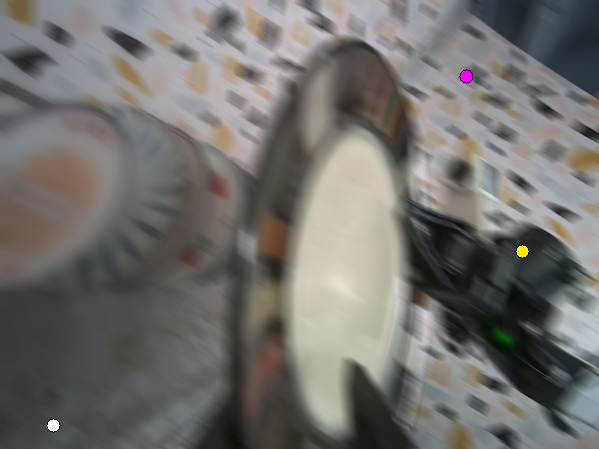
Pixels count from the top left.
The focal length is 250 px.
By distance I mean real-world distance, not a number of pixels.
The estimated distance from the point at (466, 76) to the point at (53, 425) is 42.3 inches.
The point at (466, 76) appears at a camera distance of 30.5 inches.
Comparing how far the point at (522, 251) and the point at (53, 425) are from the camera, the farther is the point at (522, 251).
